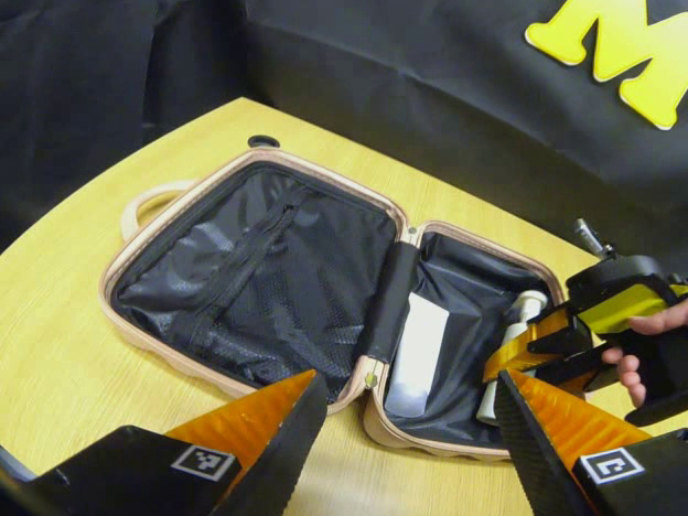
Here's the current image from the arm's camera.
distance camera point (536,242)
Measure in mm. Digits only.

583

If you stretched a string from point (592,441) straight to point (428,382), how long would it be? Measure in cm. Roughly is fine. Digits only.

24

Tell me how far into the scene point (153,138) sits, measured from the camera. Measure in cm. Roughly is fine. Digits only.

64

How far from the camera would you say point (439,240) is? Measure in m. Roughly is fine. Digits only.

0.42

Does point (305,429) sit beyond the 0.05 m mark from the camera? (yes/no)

Yes

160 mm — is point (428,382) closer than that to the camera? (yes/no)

No

